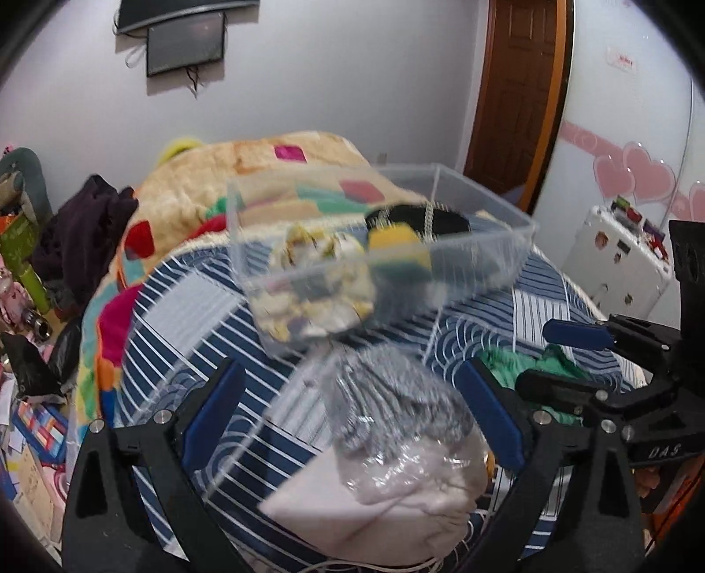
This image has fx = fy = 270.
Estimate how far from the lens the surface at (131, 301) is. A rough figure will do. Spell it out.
three hundred forty-two millimetres
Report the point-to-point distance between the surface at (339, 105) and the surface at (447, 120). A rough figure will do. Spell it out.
nine hundred ninety-one millimetres
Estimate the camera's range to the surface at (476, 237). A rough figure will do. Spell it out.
one hundred seventy-six millimetres
